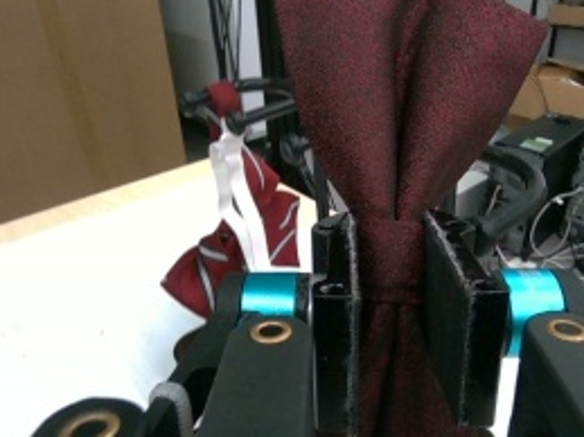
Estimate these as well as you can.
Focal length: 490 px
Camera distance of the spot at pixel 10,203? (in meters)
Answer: about 1.860 meters
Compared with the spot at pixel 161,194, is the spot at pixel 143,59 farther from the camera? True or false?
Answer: true
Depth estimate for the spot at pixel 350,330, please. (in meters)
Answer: about 0.077 meters
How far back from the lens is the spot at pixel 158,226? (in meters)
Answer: about 0.531 meters
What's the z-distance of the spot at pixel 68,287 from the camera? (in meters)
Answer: about 0.445 meters
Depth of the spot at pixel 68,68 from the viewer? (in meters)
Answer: about 1.808 meters
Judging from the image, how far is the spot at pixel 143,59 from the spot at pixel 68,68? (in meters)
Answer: about 0.270 meters
